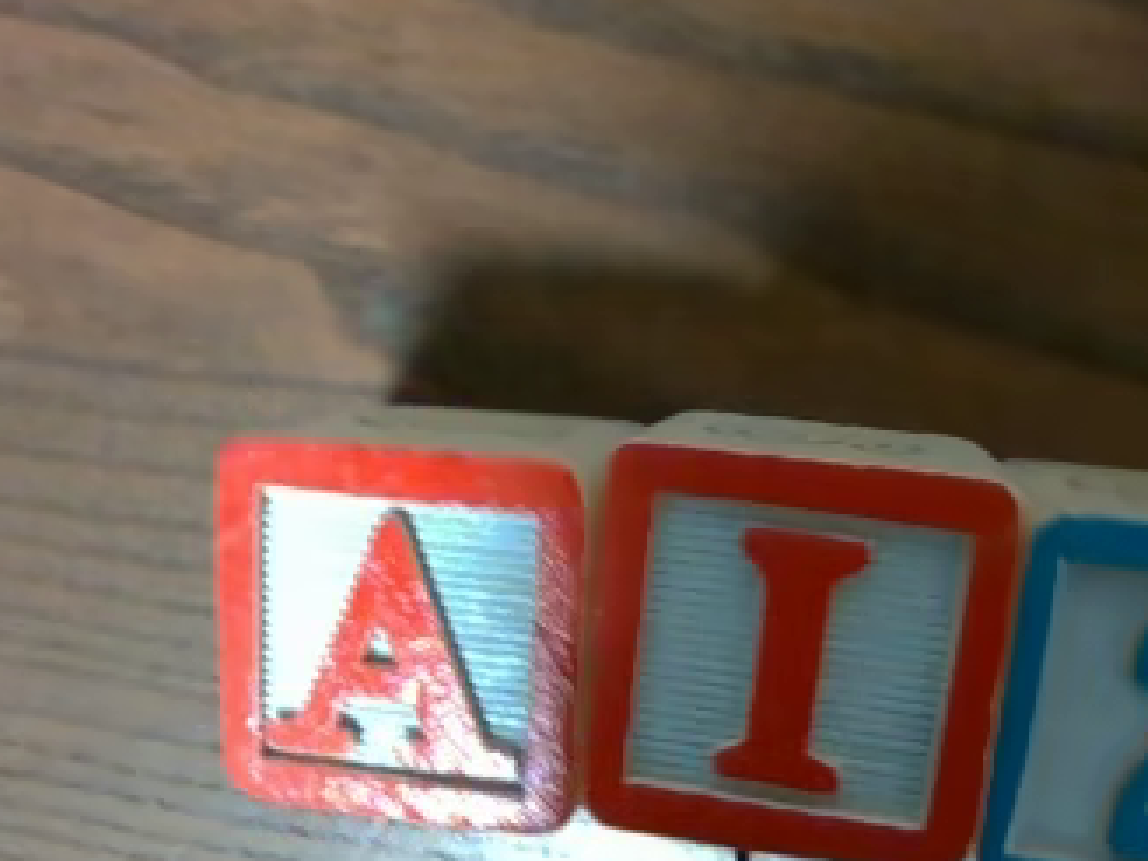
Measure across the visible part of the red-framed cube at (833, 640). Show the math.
Actual span: about 2.9 cm
Edge pixels: (597, 608), (999, 664)
Apparent span = sqrt((999 - 597)^2 + (664 - 608)^2) = 406 px
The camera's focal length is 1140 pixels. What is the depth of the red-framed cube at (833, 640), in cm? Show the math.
Distance from the camera = focal length * actual span / apparent span = 1140 * 2.9 / 406 = 8.1 cm
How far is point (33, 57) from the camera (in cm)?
11.3
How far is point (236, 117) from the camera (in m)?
0.111
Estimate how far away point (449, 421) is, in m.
0.109
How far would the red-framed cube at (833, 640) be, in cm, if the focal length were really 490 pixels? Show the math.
Distance from the camera = focal length * actual span / apparent span = 490 * 2.9 / 406 = 3.5 cm
